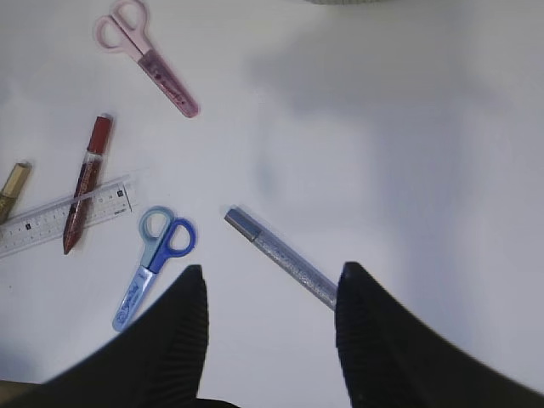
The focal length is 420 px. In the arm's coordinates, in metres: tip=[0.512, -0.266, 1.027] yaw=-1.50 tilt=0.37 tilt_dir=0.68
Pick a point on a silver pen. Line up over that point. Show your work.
Silver pen: at (291, 263)
Going straight down, the gripper lands at: (325, 185)
Error right in the image: about -0.026 m
Error up in the image: about -0.065 m
Image right, in the arm's axes = (cos(yaw), sin(yaw)) = (cos(-1.50), sin(-1.50)) = (0.071, -0.997)
Image up, in the arm's axes = (-sin(yaw), cos(yaw)) = (0.997, 0.071)
Move = error right * image right + error up * image up = -0.026 * (0.071, -0.997) + (-0.065) * (0.997, 0.071) = (-0.067, 0.021) m
Goal = tip + move = (0.512, -0.266) + (-0.067, 0.021) = (0.445, -0.245) m
Distance to move = sqrt((-0.067)^2 + 0.021^2) = 0.070 m
Already lined up (within 0.02 m)? 0.070 >= 0.02, so no
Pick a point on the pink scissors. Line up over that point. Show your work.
Pink scissors: at (134, 44)
Going straight down, the gripper lands at: (325, 185)
Error right in the image: about -0.172 m
Error up in the image: about 0.120 m
Image right, in the arm's axes = (cos(yaw), sin(yaw)) = (cos(-1.50), sin(-1.50)) = (0.071, -0.997)
Image up, in the arm's axes = (-sin(yaw), cos(yaw)) = (0.997, 0.071)
Move = error right * image right + error up * image up = -0.172 * (0.071, -0.997) + 0.120 * (0.997, 0.071) = (0.107, 0.180) m
Goal = tip + move = (0.512, -0.266) + (0.107, 0.180) = (0.619, -0.086) m
Distance to move = sqrt(0.107^2 + 0.180^2) = 0.209 m
Already lined up (within 0.02 m)? 0.209 >= 0.02, so no
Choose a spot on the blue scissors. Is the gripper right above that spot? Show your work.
Blue scissors: at (159, 250)
Going straight down, the gripper lands at: (325, 185)
Error right in the image: about -0.147 m
Error up in the image: about -0.062 m
Image right, in the arm's axes = (cos(yaw), sin(yaw)) = (cos(-1.50), sin(-1.50)) = (0.071, -0.997)
Image up, in the arm's axes = (-sin(yaw), cos(yaw)) = (0.997, 0.071)
Move = error right * image right + error up * image up = -0.147 * (0.071, -0.997) + (-0.062) * (0.997, 0.071) = (-0.072, 0.142) m
Goal = tip + move = (0.512, -0.266) + (-0.072, 0.142) = (0.440, -0.124) m
Distance to move = sqrt((-0.072)^2 + 0.142^2) = 0.159 m
Lined up (within 0.02 m)? 0.159 >= 0.02, so no
